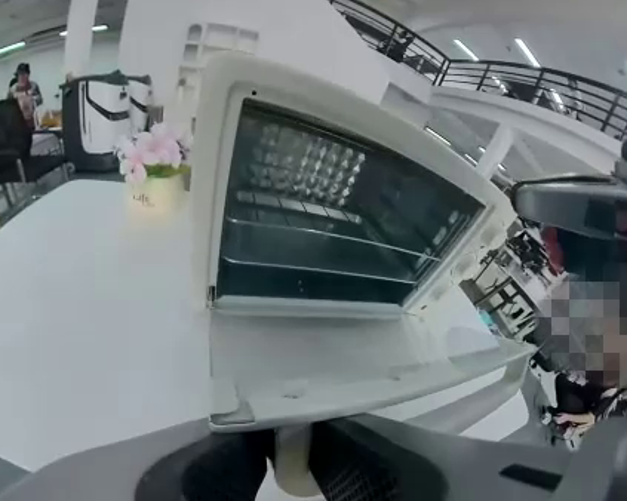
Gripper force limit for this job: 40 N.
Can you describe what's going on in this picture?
A robot's gripper is at the front of a white toaster oven on a white table, with pink flowers in a pale pot next to it. Behind it is a bright indoor space with white walls, an upper level with dark railings, and some people in the background.
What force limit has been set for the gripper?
The gripper force limit is set to 40 N.
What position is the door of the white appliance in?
Open, folded down
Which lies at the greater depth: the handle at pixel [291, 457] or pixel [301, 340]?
pixel [301, 340]
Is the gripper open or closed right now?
Closed on something pale
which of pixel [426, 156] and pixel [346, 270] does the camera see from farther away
pixel [346, 270]
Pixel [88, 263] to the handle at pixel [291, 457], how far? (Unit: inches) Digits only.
15.5
